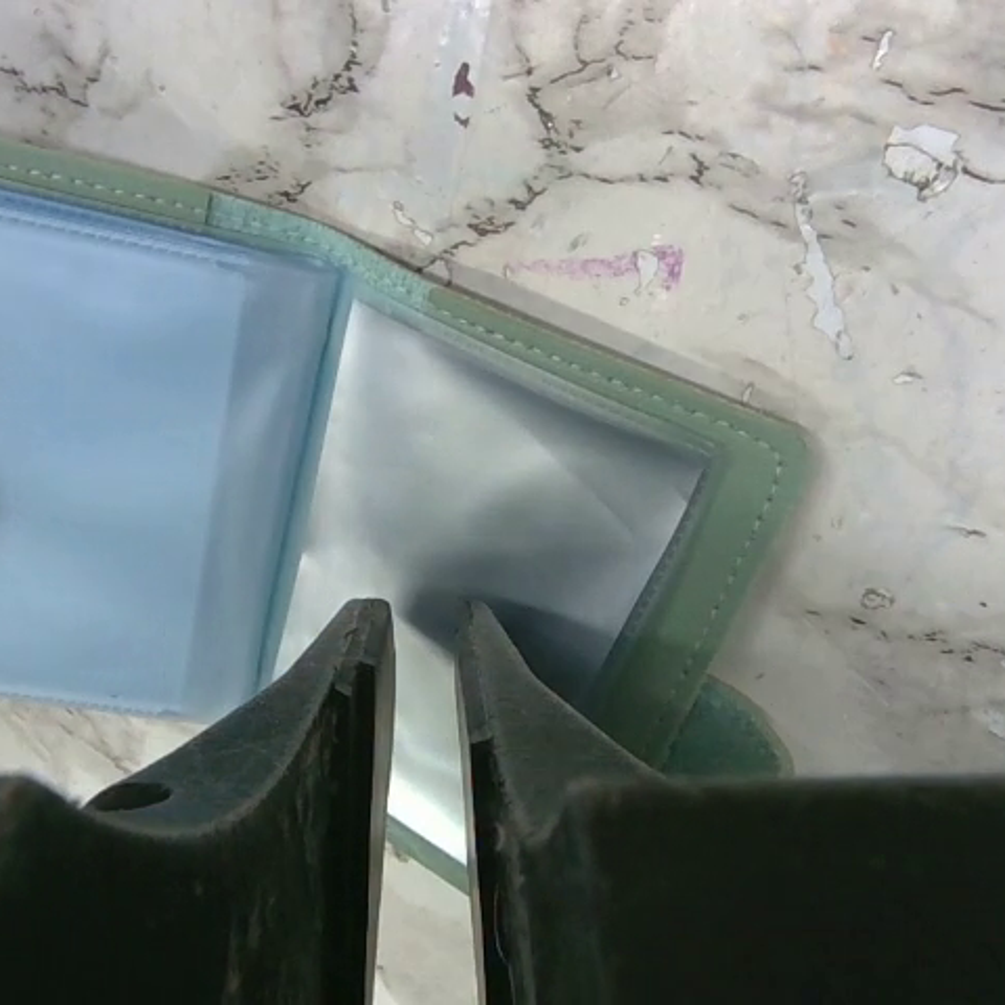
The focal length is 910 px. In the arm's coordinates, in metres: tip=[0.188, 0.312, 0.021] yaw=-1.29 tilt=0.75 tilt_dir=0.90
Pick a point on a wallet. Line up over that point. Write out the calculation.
Wallet: pixel (243, 428)
Where the gripper would land: (440, 611)
Offset right in the image ~ -0.032 m
Offset up in the image ~ 0.030 m
Image right, in the arm's axes = (cos(yaw), sin(yaw)) = (cos(-1.29), sin(-1.29)) = (0.277, -0.961)
Image up, in the arm's axes = (-sin(yaw), cos(yaw)) = (0.961, 0.277)
Move = offset right * image right + offset up * image up = -0.032 * (0.277, -0.961) + 0.030 * (0.961, 0.277) = (0.020, 0.039) m
Goal = tip + move = (0.188, 0.312) + (0.020, 0.039) = (0.208, 0.351) m
Distance to move = sqrt(0.020**2 + 0.039**2) = 0.044 m
Lined up already (within 0.02 m)? 0.044 >= 0.02, so no
